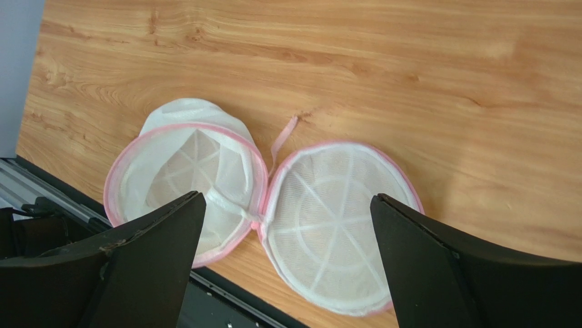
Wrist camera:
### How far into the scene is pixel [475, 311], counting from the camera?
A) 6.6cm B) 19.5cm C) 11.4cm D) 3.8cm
A)

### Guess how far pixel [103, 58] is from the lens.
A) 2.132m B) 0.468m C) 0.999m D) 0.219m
B)

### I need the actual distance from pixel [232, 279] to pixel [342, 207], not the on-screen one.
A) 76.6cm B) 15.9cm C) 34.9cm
B)

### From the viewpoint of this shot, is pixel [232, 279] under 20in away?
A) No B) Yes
B)

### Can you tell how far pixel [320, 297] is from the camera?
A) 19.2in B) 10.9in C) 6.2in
B)

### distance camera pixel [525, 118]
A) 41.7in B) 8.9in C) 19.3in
B)

